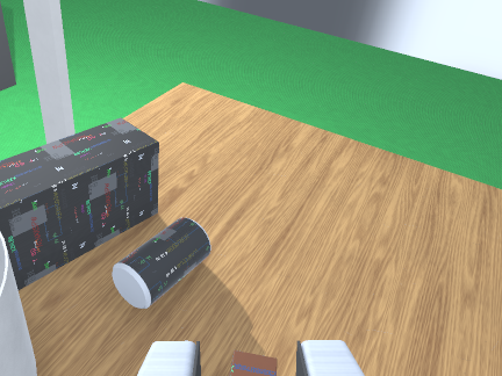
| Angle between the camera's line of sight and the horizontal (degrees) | 37 |
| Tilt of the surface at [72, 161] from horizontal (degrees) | 0 |
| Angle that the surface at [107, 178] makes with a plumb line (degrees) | 0 |
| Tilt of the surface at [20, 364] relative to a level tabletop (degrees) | 89 |
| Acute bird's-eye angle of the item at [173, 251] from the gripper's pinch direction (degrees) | 53 |
